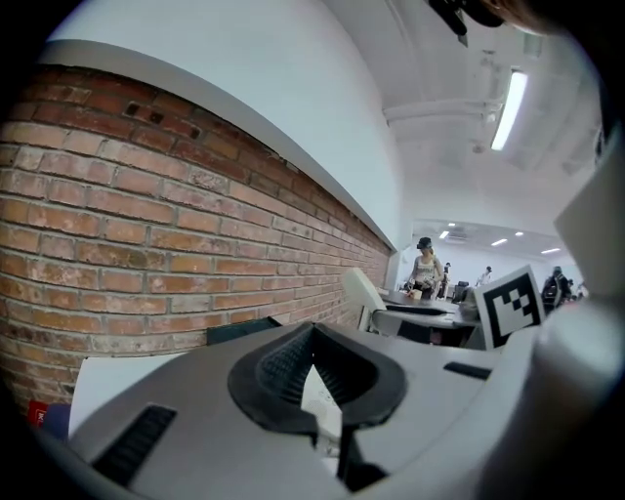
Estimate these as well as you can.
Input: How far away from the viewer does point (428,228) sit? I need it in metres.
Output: Somewhere near 4.42 meters.
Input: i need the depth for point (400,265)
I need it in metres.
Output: Around 2.71 meters.
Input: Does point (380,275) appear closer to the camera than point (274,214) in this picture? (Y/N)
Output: N
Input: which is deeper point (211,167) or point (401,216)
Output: Farther: point (401,216)
